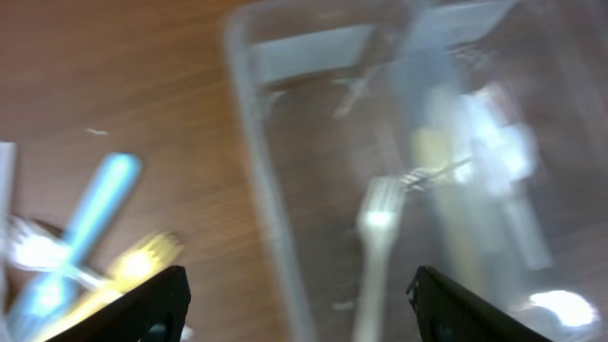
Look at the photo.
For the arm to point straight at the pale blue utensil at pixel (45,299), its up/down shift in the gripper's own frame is 0.114 m down.
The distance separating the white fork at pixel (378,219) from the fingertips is 0.189 m.
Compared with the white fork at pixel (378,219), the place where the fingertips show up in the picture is lower.
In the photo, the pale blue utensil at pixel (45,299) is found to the left of the gripper.
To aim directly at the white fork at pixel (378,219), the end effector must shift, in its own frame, down.
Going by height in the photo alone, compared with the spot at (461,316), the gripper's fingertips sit higher.
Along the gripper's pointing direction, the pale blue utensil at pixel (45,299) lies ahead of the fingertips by 0.091 m.
